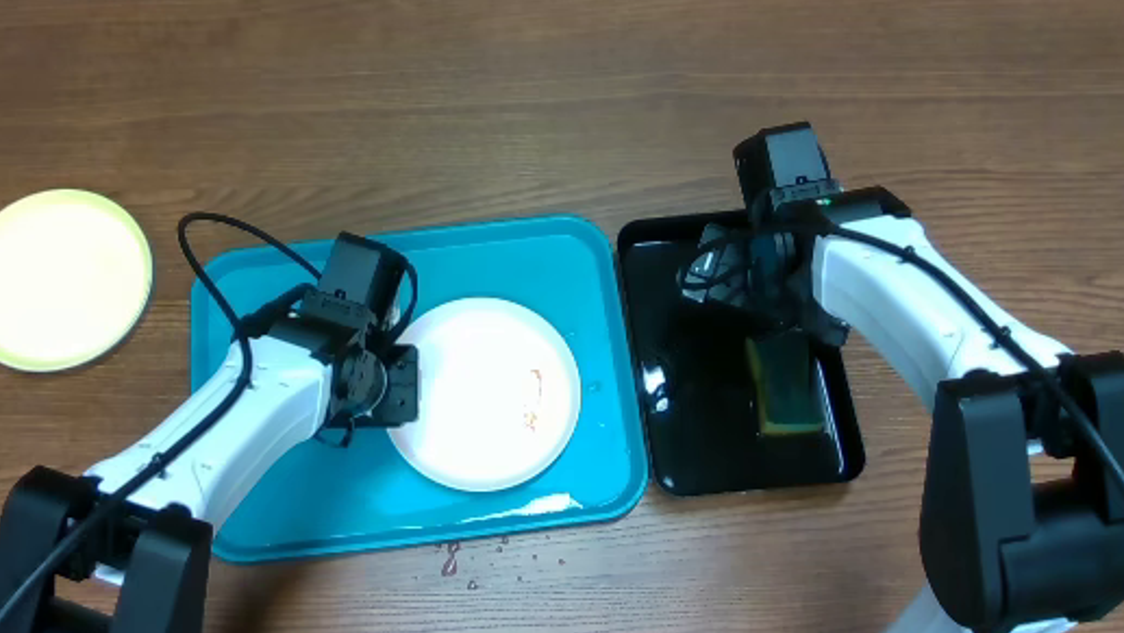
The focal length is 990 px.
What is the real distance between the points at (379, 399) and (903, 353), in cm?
39.5
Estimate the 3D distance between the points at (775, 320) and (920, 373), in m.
0.294
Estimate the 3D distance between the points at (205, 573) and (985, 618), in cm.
37.0
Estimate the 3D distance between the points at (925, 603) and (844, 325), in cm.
31.1
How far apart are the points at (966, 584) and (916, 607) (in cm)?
11.9
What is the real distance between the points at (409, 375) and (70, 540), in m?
0.365
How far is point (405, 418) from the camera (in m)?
0.804
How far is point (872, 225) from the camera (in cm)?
62.9
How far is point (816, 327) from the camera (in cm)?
82.3
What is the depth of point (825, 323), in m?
0.823
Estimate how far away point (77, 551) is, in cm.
48.3
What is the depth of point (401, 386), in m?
0.809
